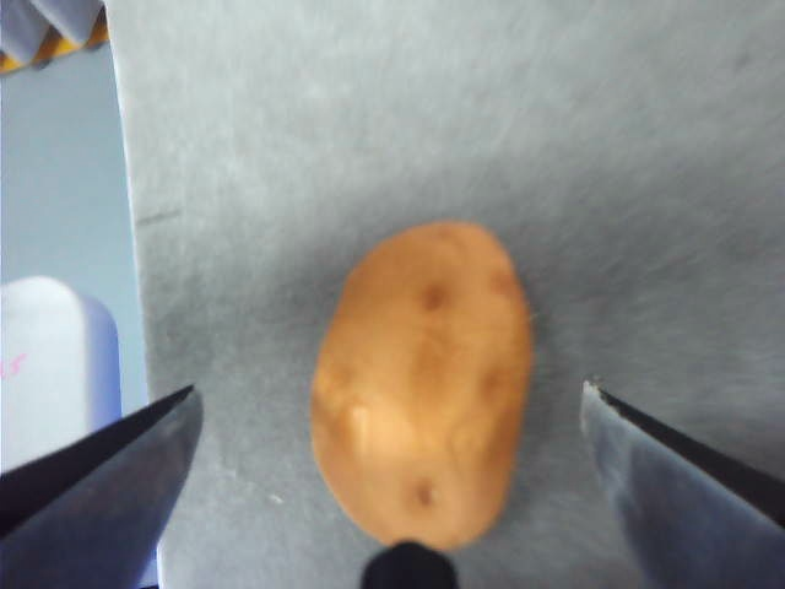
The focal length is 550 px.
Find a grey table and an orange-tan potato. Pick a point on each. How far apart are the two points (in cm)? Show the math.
Grey table: at (613, 147), depth ~ 21.1 cm
Orange-tan potato: at (423, 382), depth ~ 14.4 cm
Offset across the image ~ 10.8 cm
Depth offset = 21.1 - 14.4 = 6.7 cm
Straight-line distance = sqrt(offset across the image**2 + depth offset**2) = sqrt(10.8**2 + 6.7**2) = 12.7 cm
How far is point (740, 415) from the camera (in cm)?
17.4
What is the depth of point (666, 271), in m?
0.193
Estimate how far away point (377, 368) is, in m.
0.148
